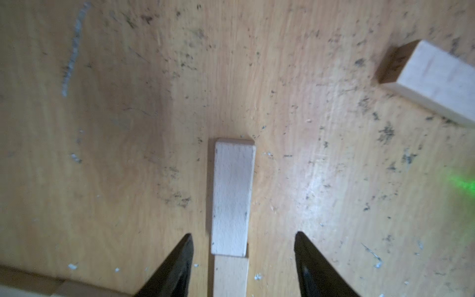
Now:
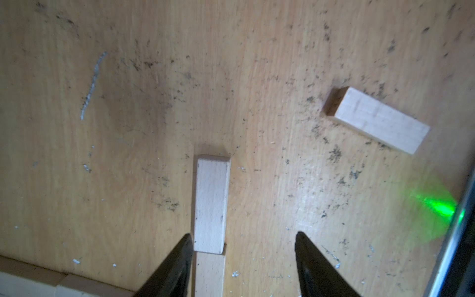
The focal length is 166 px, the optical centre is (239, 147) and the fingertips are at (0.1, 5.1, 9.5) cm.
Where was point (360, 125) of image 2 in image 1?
[430, 93]
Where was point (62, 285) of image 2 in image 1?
[58, 294]
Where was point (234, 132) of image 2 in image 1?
[259, 108]
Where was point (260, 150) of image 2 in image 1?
[291, 130]
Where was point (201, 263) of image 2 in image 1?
[220, 267]
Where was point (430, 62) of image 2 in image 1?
out of view
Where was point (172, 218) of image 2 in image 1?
[183, 216]
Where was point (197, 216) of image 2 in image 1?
[215, 214]
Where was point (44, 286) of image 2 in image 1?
[36, 295]
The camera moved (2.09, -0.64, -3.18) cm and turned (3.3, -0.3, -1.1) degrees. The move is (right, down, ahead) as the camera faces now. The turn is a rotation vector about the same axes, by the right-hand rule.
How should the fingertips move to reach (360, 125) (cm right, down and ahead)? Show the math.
In image 1: (430, 93)
Lens distortion: small
Corrected for the turn = (430, 93) rotated by (-3.3, 0.3, 1.1) degrees = (430, 107)
Disparity in x = 430 - 360 = 70 px
Pixels from centre = 430 - 239 = 191 px
Depth = (focal length × move right - pixels from centre × move ahead) / disparity = (166 × 2.09 - 191 × (-3.18)) / 70 = (346.94 - (-607.38)) / 70 = 954.32 / 70 = 13.6 cm
Right of the camera = (x - centre x) × depth / focal length = (360 - 239) × 13.6 / 166 = 9.9 cm
Down from the camera = (y - centre y) × depth / focal length = (125 - 147) × 13.6 / 166 = -1.8 cm
Offset = (right, down, depth) - fingertips = (9.9, -1.8, 13.6) - (0.1, 5.1, 9.5) = (9.8, -6.9, 4.1) cm
Would the fingertips close on that exact spot? no
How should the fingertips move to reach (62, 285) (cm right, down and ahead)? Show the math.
In image 1: (58, 294)
Lens distortion: small
Corrected for the turn = (58, 294) rotated by (-3.3, 0.3, 1.1) degrees = (47, 307)
Disparity in y = 307 - 285 = 22 px
Pixels from centre = 307 - 147 = 160 px
Depth = (focal length × move down - pixels from centre × move ahead) / disparity = (166 × (-0.64) - 160 × (-3.18)) / 22 = (-106.24 - (-508.8)) / 22 = 402.56 / 22 = 18.3 cm
Right of the camera ≈ -19.6 cm
Down from the camera ≈ 14.3 cm
Offset = (right, down, depth) - fingertips = (-19.6, 14.3, 18.3) - (0.1, 5.1, 9.5) = (-19.7, 9.2, 8.8) cm
Would the fingertips close on that exact spot? no
